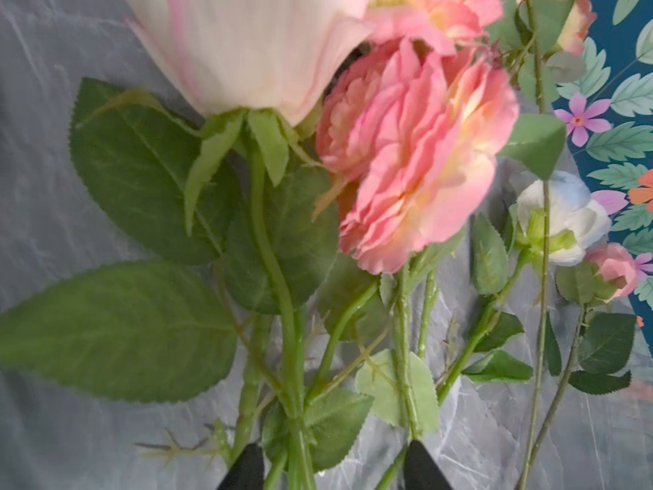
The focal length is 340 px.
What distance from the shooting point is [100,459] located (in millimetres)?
109

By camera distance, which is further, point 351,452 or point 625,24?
point 625,24

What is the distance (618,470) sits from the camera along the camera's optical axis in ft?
1.314

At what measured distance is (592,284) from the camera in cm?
32.0

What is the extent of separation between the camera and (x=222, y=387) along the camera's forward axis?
0.438ft

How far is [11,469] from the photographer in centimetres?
9.7

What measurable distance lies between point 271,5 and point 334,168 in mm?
42

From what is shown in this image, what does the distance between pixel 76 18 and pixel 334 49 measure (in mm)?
91

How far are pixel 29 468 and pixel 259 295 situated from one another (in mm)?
81

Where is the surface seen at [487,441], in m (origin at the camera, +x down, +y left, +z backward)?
(0.136, -0.119, -0.238)

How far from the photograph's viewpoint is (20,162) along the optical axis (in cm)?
10.6

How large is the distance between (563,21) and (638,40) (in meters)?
0.151

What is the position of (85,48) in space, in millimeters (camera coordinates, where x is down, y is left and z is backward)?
(-61, 80, -121)

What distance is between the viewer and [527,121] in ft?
0.457

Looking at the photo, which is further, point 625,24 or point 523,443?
point 625,24

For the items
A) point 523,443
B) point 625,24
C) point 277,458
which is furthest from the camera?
point 625,24

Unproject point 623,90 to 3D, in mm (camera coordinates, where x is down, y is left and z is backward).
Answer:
(-150, -310, -350)

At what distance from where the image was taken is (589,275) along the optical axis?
1.060 feet

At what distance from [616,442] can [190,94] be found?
1.907ft

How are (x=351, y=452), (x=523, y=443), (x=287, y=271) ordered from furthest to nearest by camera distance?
(x=523, y=443)
(x=351, y=452)
(x=287, y=271)

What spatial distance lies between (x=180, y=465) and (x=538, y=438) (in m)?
0.292

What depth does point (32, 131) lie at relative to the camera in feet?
0.357

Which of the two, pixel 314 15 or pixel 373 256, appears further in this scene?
pixel 373 256
